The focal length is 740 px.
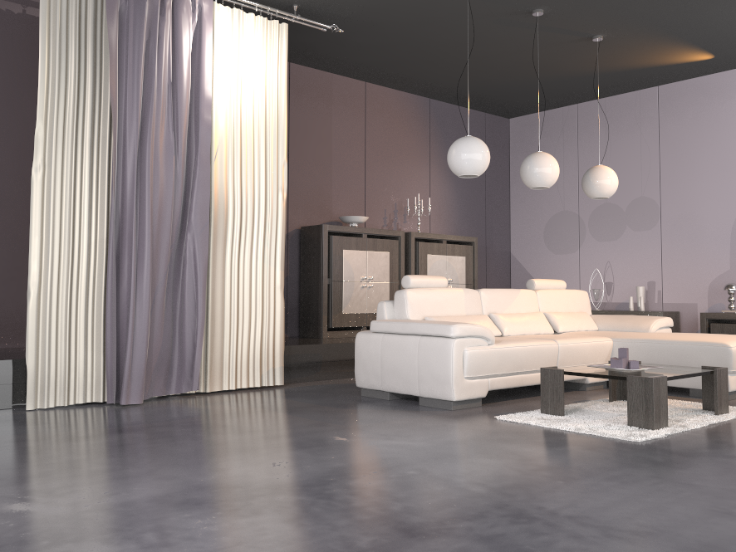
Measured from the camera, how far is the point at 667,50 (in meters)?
6.82

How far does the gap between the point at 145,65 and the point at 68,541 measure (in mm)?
3515

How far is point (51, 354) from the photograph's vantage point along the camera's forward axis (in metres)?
4.52

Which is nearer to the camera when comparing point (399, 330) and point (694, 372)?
point (694, 372)

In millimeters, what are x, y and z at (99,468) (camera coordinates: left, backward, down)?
(1084, -2981, 777)

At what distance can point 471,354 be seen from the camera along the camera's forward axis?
181 inches

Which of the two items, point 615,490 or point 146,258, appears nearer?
point 615,490

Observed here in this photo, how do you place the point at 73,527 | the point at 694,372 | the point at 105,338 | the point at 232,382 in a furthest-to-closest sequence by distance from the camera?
the point at 232,382, the point at 105,338, the point at 694,372, the point at 73,527

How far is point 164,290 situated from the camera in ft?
16.0

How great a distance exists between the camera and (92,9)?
471 centimetres

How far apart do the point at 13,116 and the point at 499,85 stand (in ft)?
16.1

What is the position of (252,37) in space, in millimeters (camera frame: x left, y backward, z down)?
(876, -5531, -1816)

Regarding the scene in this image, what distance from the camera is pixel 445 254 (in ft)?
26.3

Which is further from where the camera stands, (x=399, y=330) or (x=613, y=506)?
(x=399, y=330)

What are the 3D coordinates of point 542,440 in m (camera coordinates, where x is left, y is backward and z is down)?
(-0.85, -3.64, 0.80)

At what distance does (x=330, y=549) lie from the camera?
6.75 ft

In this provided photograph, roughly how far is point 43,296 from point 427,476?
2.83 meters

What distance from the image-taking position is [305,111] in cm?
730

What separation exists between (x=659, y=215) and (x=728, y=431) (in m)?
4.47

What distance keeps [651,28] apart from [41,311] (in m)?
5.32

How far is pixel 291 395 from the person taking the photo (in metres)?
5.19

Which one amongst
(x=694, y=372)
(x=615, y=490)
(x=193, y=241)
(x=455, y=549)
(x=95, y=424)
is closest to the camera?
(x=455, y=549)

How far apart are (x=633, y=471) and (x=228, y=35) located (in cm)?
409
